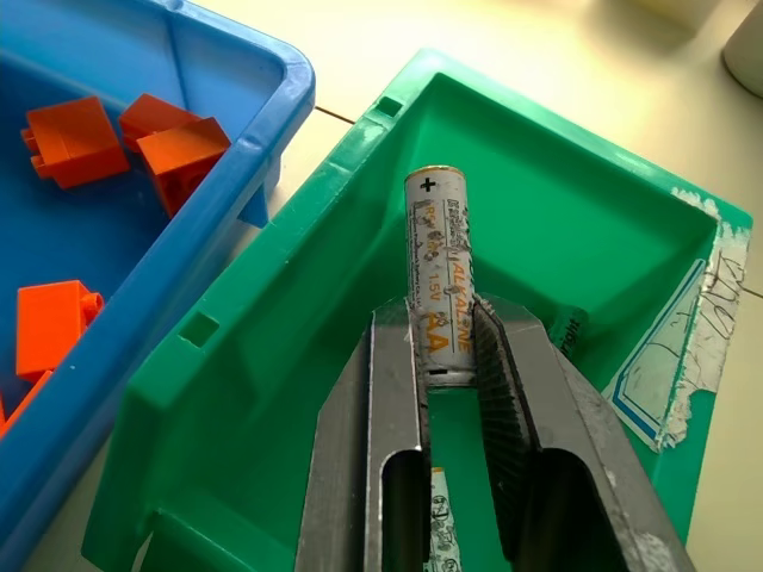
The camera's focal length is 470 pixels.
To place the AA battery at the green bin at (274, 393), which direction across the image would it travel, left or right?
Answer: Left.
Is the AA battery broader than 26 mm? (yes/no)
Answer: No.
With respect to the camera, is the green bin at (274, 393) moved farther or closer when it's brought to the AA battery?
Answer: Closer.
